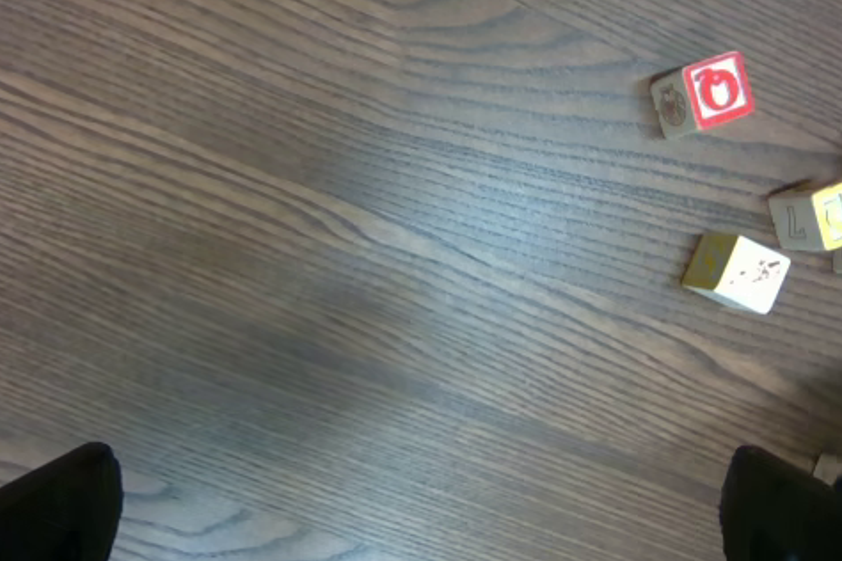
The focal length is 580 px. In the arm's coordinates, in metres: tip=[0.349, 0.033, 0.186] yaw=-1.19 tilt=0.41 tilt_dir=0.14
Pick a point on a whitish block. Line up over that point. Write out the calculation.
Whitish block: pixel (736, 272)
Spot straight below the gripper: (368, 319)
Gap right in the image ≈ 0.172 m
Gap up in the image ≈ 0.027 m
Image right, in the arm's axes = (cos(yaw), sin(yaw)) = (cos(-1.19), sin(-1.19)) = (0.372, -0.928)
Image up, in the arm's axes = (-sin(yaw), cos(yaw)) = (0.928, 0.372)
Move = gap right × image right + gap up × image up = 0.172 × (0.372, -0.928) + 0.027 × (0.928, 0.372) = (0.089, -0.150) m
Goal = tip + move = (0.349, 0.033) + (0.089, -0.150) = (0.438, -0.117) m
Distance to move = √(0.089² + (-0.150)²) = 0.174 m
Lined up before moving (within 0.02 m)? 0.174 ≥ 0.02, so no
